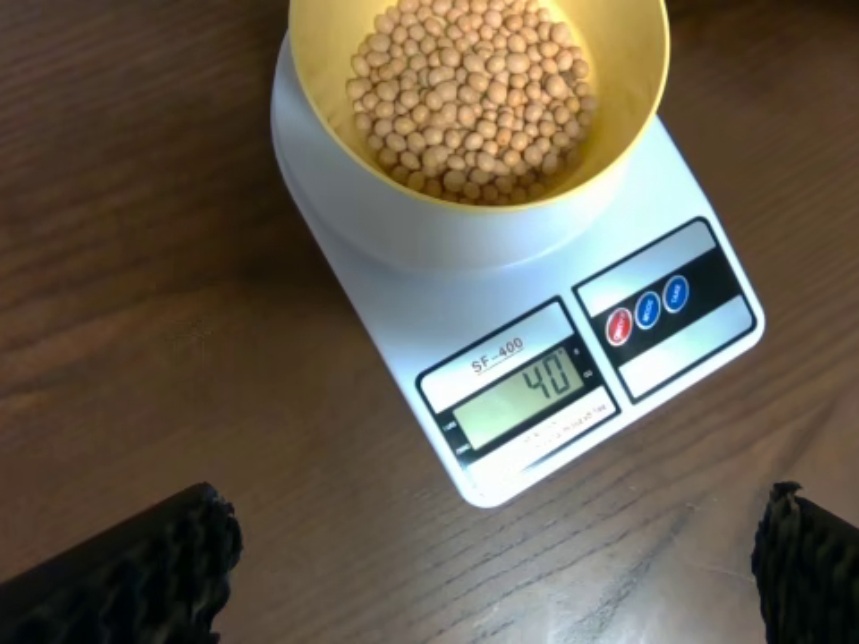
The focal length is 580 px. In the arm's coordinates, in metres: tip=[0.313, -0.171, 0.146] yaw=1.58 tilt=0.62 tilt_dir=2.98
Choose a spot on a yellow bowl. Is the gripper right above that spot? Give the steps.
Yellow bowl: pixel (620, 27)
Where the gripper would land: (458, 462)
Error right in the image: about 0.051 m
Error up in the image: about 0.155 m
Image right, in the arm's axes = (cos(yaw), sin(yaw)) = (cos(1.58), sin(1.58)) = (-0.009, 1.000)
Image up, in the arm's axes = (-sin(yaw), cos(yaw)) = (-1.000, -0.009)
Move = error right * image right + error up * image up = 0.051 * (-0.009, 1.000) + 0.155 * (-1.000, -0.009) = (-0.155, 0.050) m
Goal = tip + move = (0.313, -0.171) + (-0.155, 0.050) = (0.158, -0.121) m
Distance to move = sqrt((-0.155)^2 + 0.050^2) = 0.163 m
Lined up (within 0.02 m)? 0.163 >= 0.02, so no
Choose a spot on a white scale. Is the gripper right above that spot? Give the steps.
White scale: pixel (541, 349)
Where the gripper would land: (458, 462)
Error right in the image: about 0.032 m
Error up in the image: about 0.045 m
Image right, in the arm's axes = (cos(yaw), sin(yaw)) = (cos(1.58), sin(1.58)) = (-0.009, 1.000)
Image up, in the arm's axes = (-sin(yaw), cos(yaw)) = (-1.000, -0.009)
Move = error right * image right + error up * image up = 0.032 * (-0.009, 1.000) + 0.045 * (-1.000, -0.009) = (-0.045, 0.032) m
Goal = tip + move = (0.313, -0.171) + (-0.045, 0.032) = (0.268, -0.139) m
Distance to move = sqrt((-0.045)^2 + 0.032^2) = 0.055 m
Lined up (within 0.02 m)? 0.055 >= 0.02, so no
